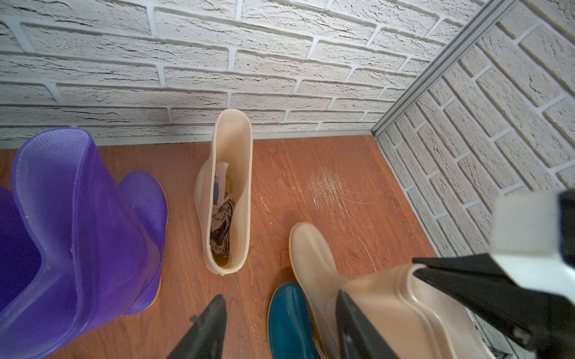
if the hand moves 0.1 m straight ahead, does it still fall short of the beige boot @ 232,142 yep
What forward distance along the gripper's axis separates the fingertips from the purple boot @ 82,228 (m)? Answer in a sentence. Depth-wise, along the approach, the purple boot @ 82,228 lies in front of the fingers by 0.061 m.
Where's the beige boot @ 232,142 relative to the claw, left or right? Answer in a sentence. Compared with the jaws, the beige boot @ 232,142 is off to the left.
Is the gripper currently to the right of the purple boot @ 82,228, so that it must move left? yep
